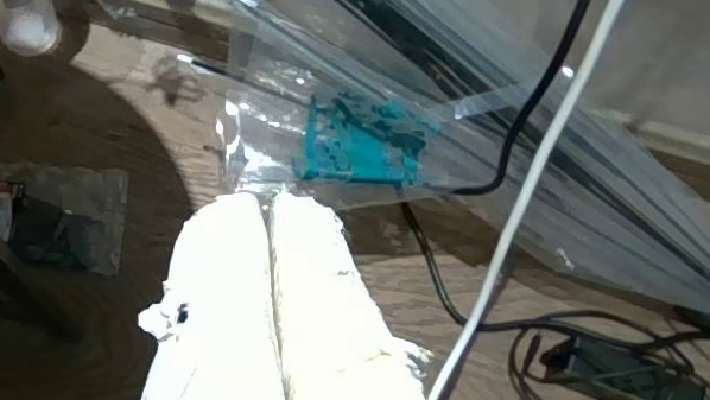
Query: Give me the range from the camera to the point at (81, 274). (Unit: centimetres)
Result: Roughly 65.4 cm
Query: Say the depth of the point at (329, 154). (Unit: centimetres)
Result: Roughly 57.9 cm
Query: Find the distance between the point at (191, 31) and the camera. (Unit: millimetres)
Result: Roughly 752 mm
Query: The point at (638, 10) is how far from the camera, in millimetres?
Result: Roughly 600 mm
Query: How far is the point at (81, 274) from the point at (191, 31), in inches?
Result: Roughly 10.5 in
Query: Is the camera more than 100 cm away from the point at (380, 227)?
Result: No
